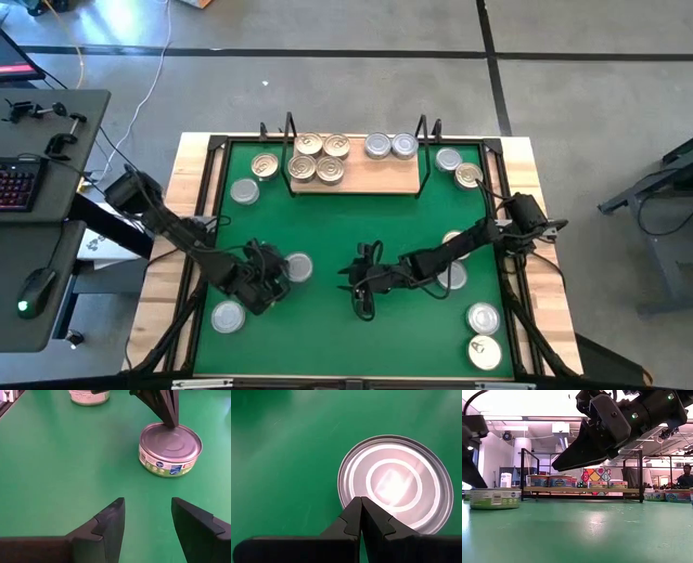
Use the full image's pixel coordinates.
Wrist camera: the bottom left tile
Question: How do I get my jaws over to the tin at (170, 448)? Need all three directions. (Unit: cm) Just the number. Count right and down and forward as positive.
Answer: [3.5, -1.8, 11.1]

